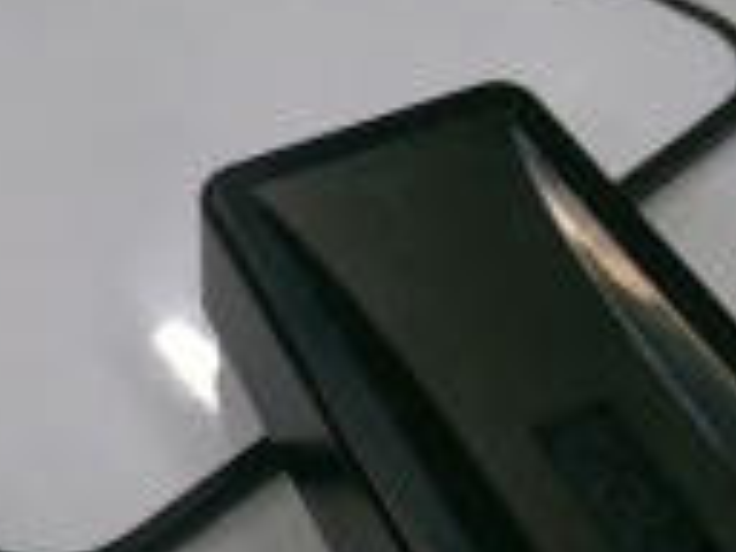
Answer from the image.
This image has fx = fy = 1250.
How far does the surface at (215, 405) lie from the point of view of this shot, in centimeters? Around 17.3 centimetres.
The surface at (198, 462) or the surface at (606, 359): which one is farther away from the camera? The surface at (198, 462), I'd say.
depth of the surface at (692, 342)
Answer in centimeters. Approximately 14.6 centimetres.
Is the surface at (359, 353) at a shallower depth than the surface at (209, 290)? yes
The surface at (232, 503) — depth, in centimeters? 16.4 centimetres from the camera.
